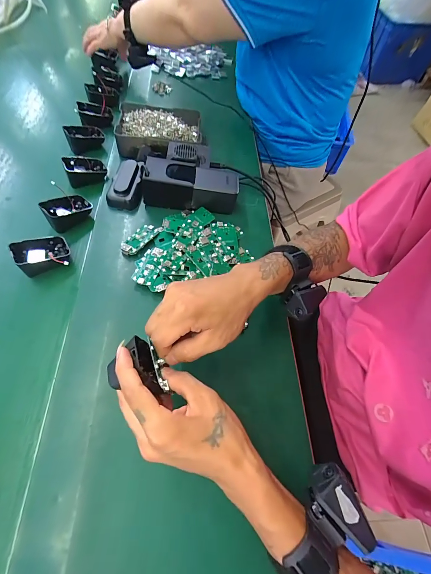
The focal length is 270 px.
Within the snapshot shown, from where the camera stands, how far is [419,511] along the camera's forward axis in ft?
0.991

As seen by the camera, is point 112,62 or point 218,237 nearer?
point 218,237

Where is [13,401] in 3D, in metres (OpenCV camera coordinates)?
(-0.252, 0.143, 0.341)

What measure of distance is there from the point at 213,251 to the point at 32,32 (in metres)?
1.140

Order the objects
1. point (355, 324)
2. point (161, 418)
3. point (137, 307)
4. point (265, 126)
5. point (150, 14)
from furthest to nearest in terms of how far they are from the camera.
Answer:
point (265, 126)
point (150, 14)
point (355, 324)
point (137, 307)
point (161, 418)

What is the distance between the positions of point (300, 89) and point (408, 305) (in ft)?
1.748

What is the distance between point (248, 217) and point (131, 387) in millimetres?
363

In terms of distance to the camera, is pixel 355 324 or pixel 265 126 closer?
pixel 355 324

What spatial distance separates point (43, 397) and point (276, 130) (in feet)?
2.314

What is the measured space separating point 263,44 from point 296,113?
15.4 centimetres

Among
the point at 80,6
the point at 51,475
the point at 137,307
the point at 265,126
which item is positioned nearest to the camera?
the point at 51,475

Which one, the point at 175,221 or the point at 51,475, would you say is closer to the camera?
the point at 51,475

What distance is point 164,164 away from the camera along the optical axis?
0.451 m

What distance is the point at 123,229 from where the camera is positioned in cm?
44.0

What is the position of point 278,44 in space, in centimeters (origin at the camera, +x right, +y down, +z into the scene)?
(12.5, -47.8, 53.9)

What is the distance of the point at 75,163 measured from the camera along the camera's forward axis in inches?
19.14

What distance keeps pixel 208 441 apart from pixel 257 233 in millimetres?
348

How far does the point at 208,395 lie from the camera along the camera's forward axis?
0.821 ft

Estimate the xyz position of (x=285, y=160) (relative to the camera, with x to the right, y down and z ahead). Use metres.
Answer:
(0.181, -0.324, 0.703)

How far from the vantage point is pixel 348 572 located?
0.223 m

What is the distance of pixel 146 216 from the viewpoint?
46.3 cm

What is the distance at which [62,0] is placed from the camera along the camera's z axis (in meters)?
1.137

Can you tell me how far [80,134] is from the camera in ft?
1.751
